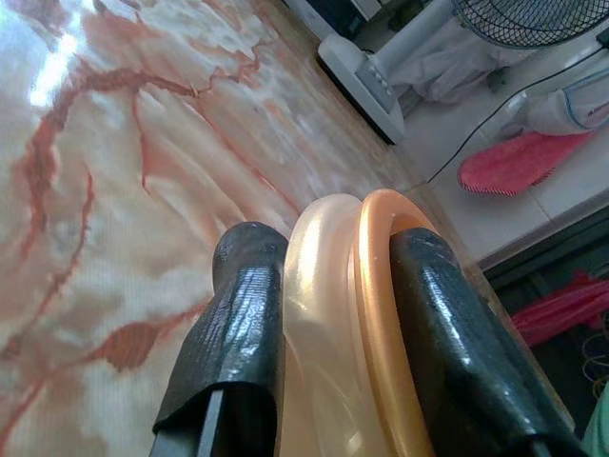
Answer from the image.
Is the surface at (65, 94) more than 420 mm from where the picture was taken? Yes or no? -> no
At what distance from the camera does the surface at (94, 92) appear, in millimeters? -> 188 mm
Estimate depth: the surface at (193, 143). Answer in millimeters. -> 229 mm
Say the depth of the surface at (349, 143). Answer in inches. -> 20.2 in
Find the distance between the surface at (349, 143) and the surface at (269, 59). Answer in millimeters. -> 147 mm
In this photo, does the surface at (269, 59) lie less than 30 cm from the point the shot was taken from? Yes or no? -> no
